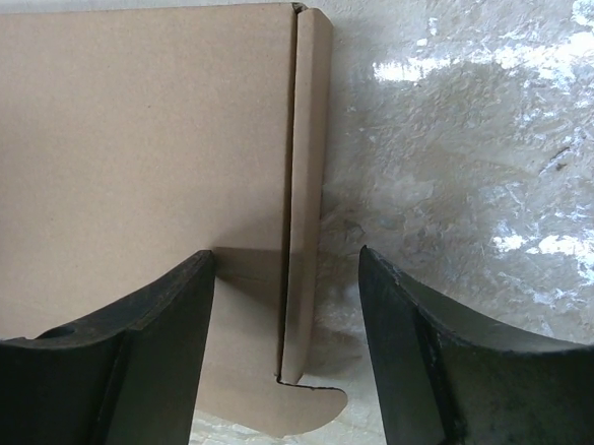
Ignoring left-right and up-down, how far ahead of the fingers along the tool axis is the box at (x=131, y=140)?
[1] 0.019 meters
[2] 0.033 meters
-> 2
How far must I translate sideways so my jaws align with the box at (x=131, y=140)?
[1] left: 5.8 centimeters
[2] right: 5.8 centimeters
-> 1
